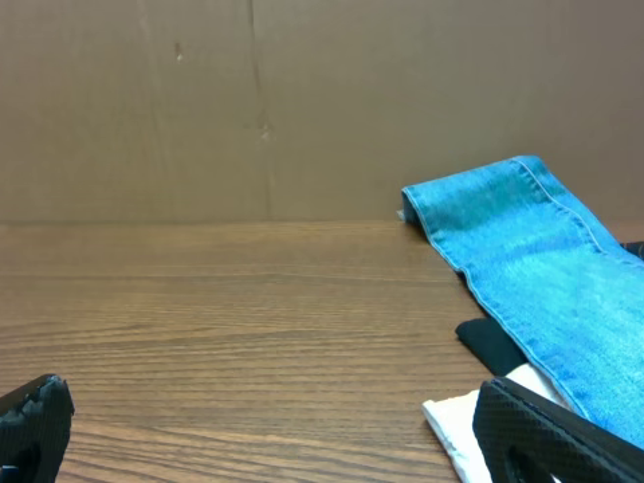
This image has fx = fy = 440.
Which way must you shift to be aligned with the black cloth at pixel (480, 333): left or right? right
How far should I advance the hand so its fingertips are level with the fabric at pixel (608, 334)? 7.5 inches
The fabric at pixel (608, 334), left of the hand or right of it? right
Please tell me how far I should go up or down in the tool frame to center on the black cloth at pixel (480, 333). down by 6.1 inches
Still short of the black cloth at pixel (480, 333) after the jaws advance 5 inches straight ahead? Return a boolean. true
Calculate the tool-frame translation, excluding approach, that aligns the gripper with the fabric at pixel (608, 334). right by 9.7 inches, down by 4.9 inches
